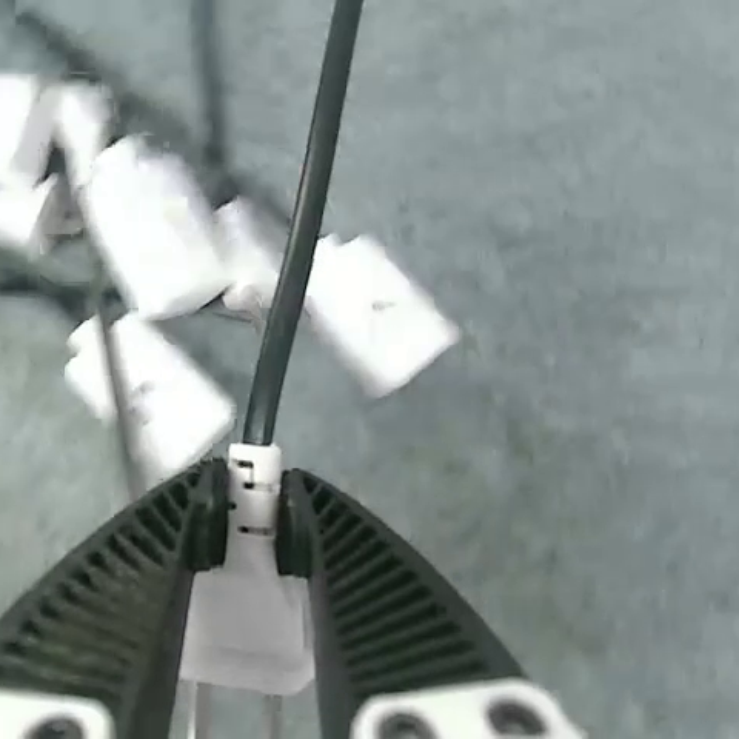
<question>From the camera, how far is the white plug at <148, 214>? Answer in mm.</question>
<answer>Around 218 mm.</answer>
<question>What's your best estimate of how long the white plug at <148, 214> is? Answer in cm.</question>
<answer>It comes to about 5.9 cm.</answer>
